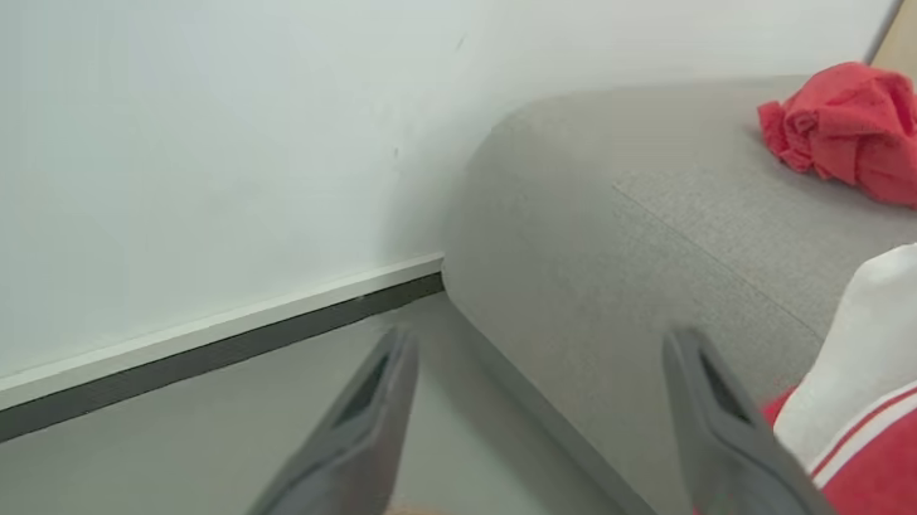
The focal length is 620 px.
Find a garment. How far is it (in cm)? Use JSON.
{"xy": [848, 130], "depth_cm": 47.6}
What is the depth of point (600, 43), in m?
0.77
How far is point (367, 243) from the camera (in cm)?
70.0
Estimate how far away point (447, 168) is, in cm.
71.9
